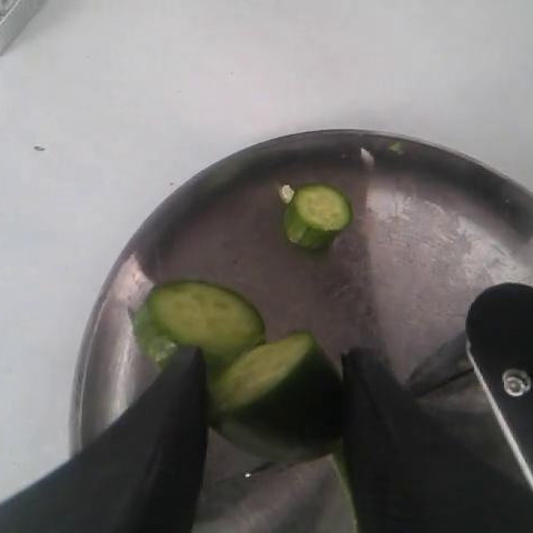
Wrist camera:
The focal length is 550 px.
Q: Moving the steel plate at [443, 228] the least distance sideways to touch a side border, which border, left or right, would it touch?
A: right
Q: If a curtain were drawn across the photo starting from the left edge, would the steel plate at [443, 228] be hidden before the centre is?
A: no
